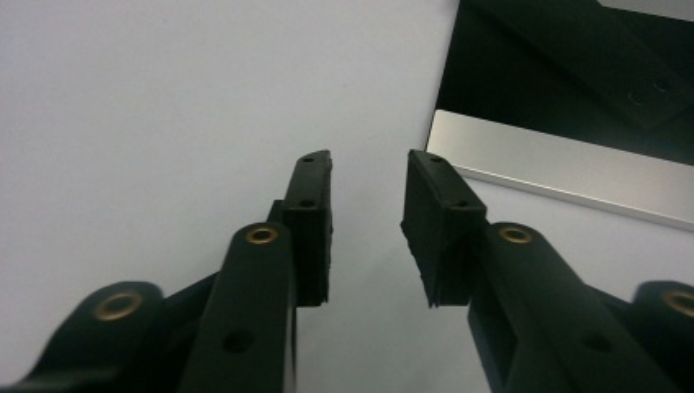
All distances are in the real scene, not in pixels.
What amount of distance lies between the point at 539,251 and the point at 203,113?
0.530 feet

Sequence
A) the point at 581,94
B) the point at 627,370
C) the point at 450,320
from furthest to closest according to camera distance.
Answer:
1. the point at 581,94
2. the point at 450,320
3. the point at 627,370

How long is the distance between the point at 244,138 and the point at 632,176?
0.18 metres

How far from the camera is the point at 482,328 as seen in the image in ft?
0.24

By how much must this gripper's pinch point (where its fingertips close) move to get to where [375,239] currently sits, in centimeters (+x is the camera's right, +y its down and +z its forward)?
(0.2, 1.6, 3.4)

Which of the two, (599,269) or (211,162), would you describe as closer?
(599,269)

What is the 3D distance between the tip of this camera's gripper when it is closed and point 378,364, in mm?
58

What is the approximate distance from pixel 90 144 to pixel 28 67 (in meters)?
0.07

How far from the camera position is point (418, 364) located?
0.409ft

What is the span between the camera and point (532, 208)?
0.497 ft

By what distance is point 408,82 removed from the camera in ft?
0.60

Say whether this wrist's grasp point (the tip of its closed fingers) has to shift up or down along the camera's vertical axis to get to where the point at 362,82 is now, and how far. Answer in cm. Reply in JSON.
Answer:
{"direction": "up", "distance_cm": 6.1}

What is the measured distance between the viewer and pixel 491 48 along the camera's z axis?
193 millimetres

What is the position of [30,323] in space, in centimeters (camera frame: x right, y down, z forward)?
(-12.0, 4.8, 13.3)

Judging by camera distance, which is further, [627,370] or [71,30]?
[71,30]

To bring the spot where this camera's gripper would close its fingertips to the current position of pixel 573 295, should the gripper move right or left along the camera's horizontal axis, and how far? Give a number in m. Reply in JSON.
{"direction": "right", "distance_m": 0.028}

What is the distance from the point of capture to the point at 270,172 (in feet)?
0.53

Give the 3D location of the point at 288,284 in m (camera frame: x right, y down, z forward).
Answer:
(-0.010, 0.016, 0.063)

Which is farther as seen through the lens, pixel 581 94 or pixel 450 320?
pixel 581 94

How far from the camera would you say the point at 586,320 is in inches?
2.10

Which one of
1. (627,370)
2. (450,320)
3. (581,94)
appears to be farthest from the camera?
(581,94)

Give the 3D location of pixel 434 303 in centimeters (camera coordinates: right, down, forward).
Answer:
(2.2, 2.7, 8.8)

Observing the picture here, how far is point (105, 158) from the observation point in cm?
16.6

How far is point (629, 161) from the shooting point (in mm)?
162

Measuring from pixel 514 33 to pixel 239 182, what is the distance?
16.8 cm

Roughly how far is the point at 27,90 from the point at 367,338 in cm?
21.2

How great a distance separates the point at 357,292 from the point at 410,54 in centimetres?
13.2
